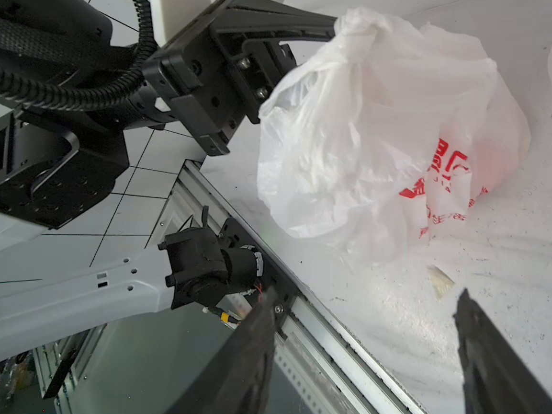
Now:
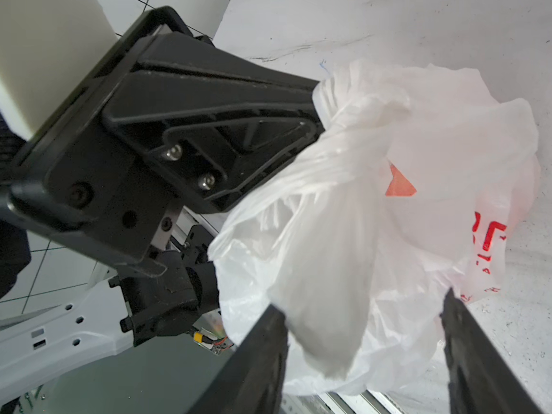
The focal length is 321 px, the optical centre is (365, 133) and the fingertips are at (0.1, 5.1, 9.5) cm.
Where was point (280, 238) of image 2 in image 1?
[302, 104]
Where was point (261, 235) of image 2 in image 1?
[291, 108]
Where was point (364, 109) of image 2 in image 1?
[356, 24]
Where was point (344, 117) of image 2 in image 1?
[345, 29]
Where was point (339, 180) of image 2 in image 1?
[339, 61]
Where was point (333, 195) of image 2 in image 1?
[336, 71]
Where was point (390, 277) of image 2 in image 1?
[368, 159]
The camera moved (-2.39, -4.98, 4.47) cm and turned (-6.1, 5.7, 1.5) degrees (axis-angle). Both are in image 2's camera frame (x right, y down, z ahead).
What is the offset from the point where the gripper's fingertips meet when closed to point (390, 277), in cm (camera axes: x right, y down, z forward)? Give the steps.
In image 1: (368, 159)
Lens distortion: small
Corrected for the turn = (368, 159) rotated by (6.1, -5.7, -1.5) degrees = (336, 125)
Disparity in y = 125 - 277 = -152 px
Pixels from centre = 125 - 133 = -8 px
Depth = (focal length · move down - pixels from centre · move ahead) / disparity = (321 · (-4.98) - (-8) · 4.47) / (-152) = (-1598.58 - (-35.76)) / (-152) = -1562.82 / (-152) = 10.3 cm
Right of the camera ≈ 0.8 cm
Down from the camera ≈ 4.3 cm
Offset = (right, down, depth) - fingertips = (0.8, 4.3, 10.3) - (0.1, 5.1, 9.5) = (0.7, -0.8, 0.8) cm
Is that point where the fingertips would close? maybe
